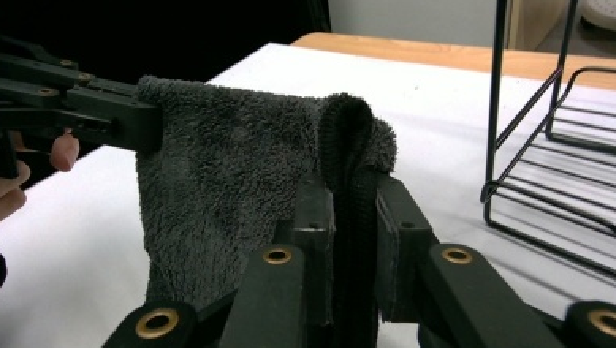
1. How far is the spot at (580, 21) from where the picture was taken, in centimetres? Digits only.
153.4
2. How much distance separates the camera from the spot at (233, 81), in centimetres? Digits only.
54.6
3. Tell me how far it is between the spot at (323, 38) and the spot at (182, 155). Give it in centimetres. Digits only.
53.9
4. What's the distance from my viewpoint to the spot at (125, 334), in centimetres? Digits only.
5.2
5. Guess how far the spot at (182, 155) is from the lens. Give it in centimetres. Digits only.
16.3
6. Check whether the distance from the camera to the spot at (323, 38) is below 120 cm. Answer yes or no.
yes
